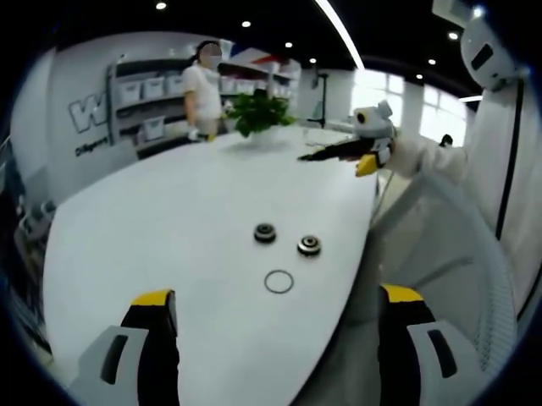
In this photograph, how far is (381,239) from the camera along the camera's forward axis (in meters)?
0.331

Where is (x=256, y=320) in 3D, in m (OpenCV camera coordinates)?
(-0.024, 0.150, 0.202)

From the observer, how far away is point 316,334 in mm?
185

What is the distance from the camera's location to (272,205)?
44.8 centimetres

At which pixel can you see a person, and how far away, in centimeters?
[204, 94], 114.5 centimeters

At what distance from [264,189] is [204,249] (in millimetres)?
266

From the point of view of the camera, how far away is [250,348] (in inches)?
6.57

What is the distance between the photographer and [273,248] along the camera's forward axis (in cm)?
32.2

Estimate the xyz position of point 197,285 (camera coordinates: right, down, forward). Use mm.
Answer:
(-118, 122, 242)

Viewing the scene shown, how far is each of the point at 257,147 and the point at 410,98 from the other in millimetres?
5125

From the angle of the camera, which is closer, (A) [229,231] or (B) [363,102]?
(A) [229,231]

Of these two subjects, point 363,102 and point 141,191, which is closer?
point 141,191

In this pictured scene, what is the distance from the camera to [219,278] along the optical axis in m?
0.258

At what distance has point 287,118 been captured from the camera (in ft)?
2.702

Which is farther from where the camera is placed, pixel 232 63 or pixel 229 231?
pixel 232 63

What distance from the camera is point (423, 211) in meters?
0.236

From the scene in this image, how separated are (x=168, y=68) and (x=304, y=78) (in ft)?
13.246

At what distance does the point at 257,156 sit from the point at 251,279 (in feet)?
2.110
